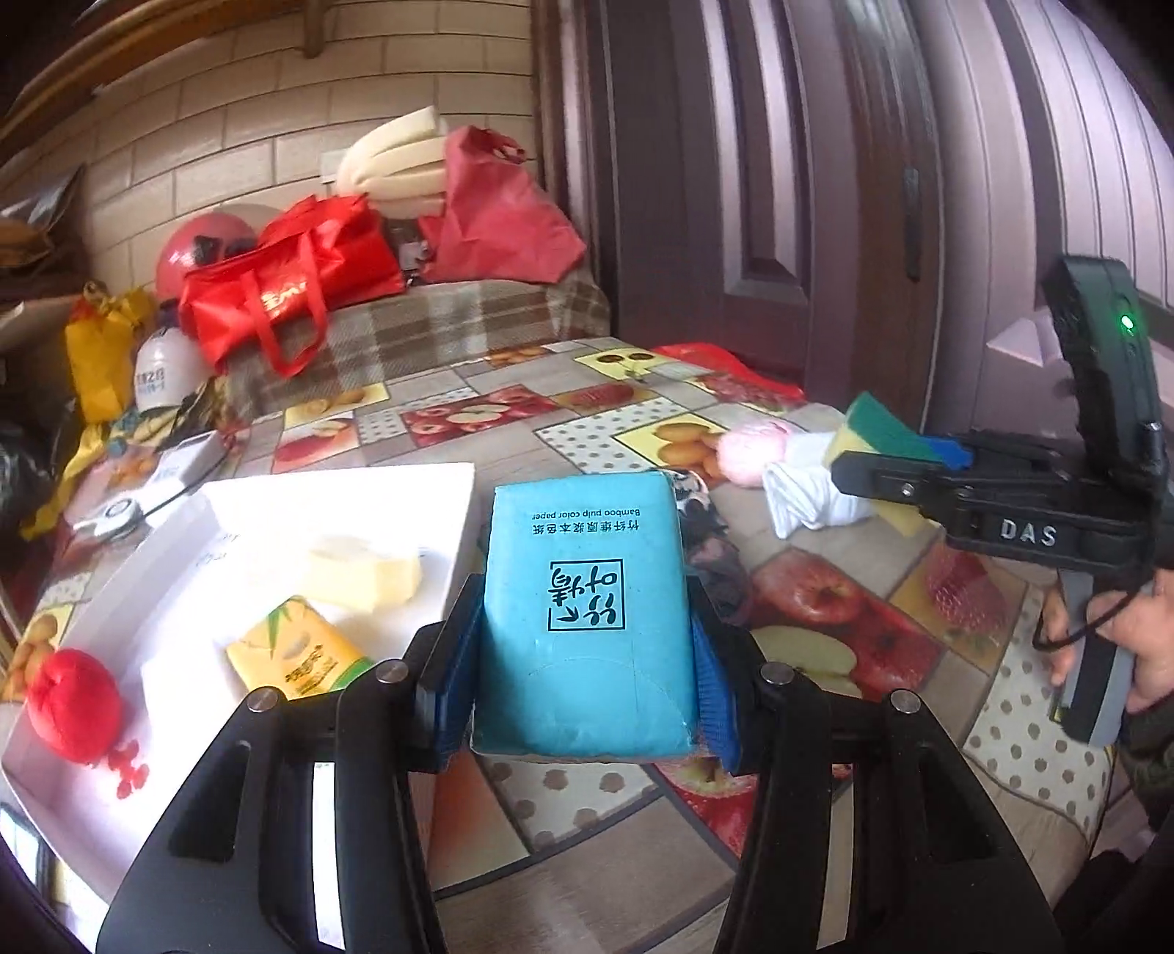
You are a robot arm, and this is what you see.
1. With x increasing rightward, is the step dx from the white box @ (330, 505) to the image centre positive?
yes
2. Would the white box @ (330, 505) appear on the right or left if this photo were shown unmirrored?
left
